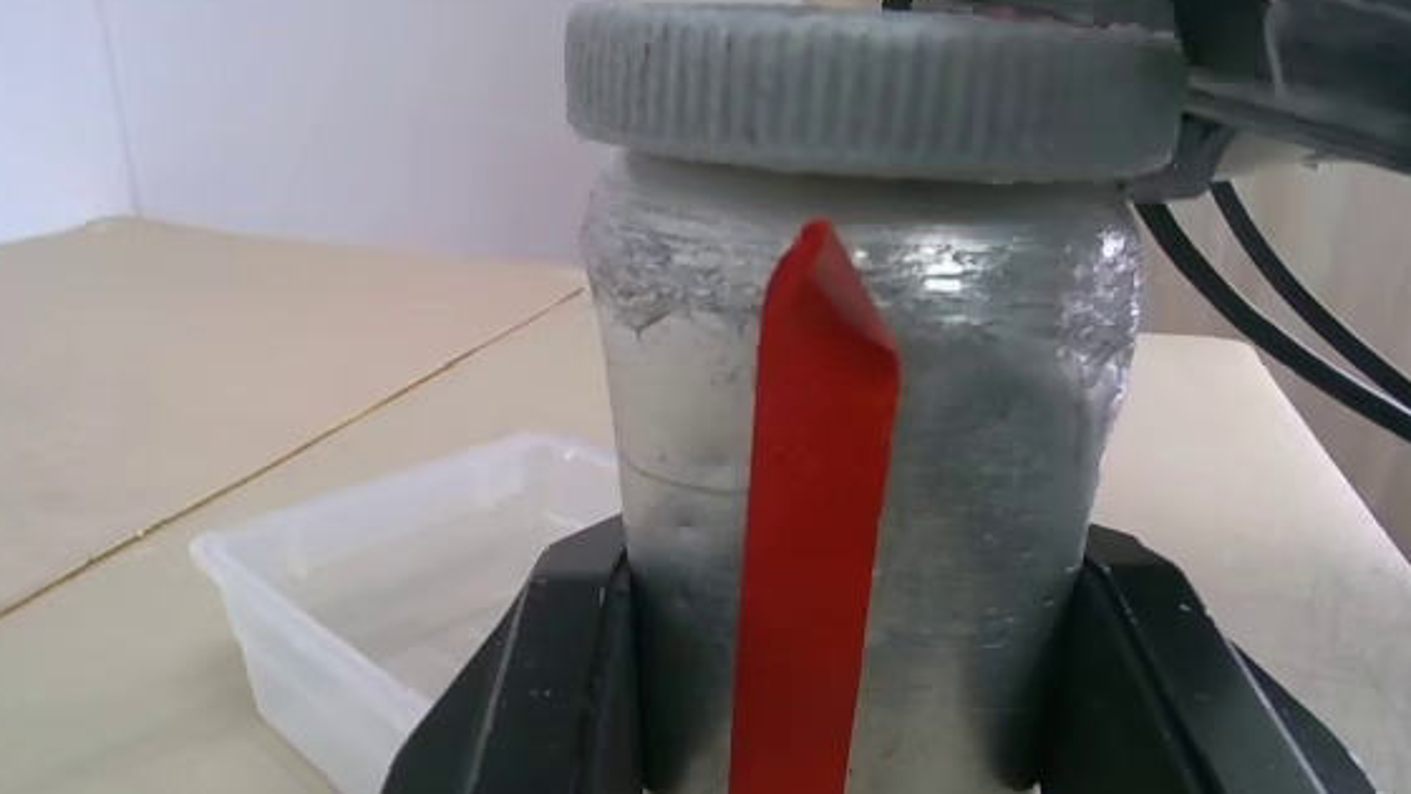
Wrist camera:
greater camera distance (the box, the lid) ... The box.
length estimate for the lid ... 4.3 centimetres.
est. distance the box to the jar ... 22.1 centimetres.
